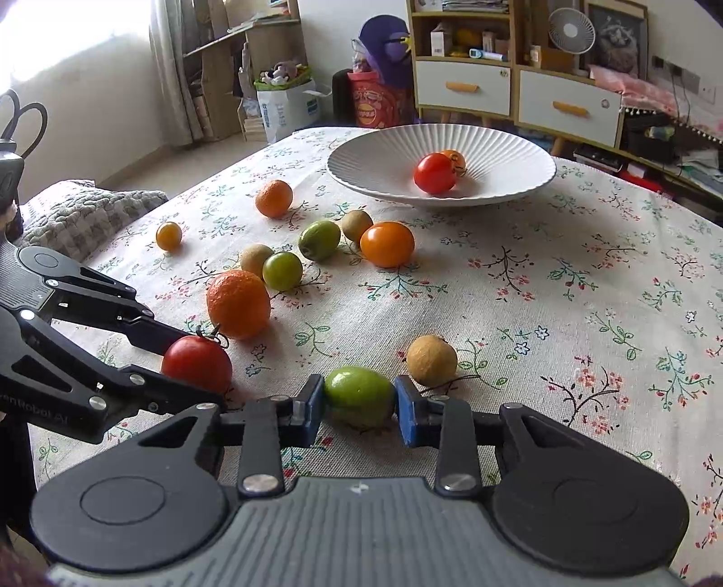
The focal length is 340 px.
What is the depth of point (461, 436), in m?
0.077
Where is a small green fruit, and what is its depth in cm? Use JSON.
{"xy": [359, 396], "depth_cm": 13.4}
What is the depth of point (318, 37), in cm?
132.5
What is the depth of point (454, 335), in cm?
18.6
